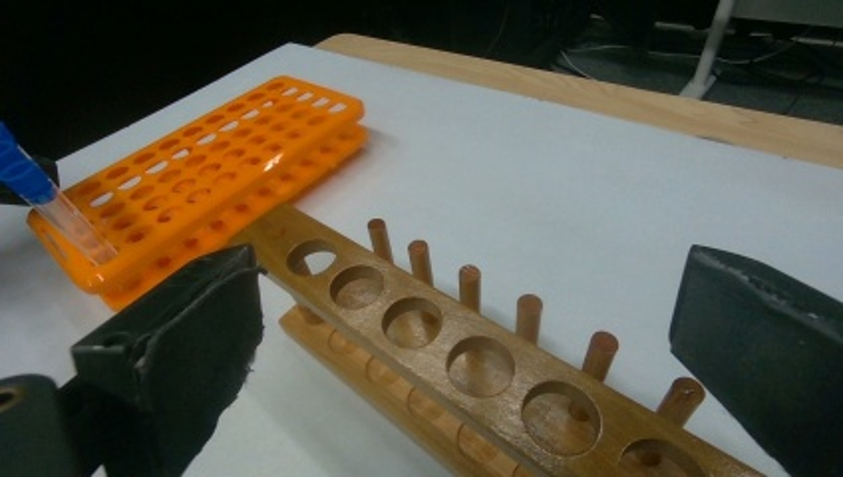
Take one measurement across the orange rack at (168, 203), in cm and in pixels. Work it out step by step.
Actual span ≈ 23.9 cm
Edge pixels: (62, 267), (346, 96)
Apparent span = √((346 - 62)² + (267 - 96)²) = 332 px
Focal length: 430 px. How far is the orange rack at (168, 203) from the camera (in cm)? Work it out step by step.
Depth = focal length × actual span / apparent span = 430 × 23.9 / 332 = 31.0 cm
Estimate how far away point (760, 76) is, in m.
1.54
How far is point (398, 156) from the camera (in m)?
0.39
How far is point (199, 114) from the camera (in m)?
0.50
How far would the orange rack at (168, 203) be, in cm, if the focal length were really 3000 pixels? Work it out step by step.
Depth = focal length × actual span / apparent span = 3000 × 23.9 / 332 = 216.0 cm
